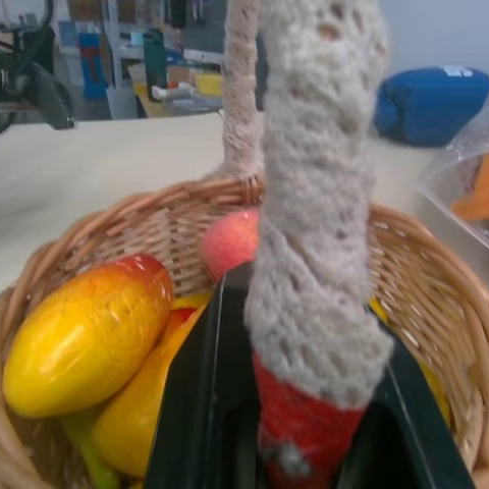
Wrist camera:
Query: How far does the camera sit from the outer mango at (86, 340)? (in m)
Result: 0.130
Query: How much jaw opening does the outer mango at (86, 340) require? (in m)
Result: 0.040
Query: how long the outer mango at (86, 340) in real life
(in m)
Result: 0.075
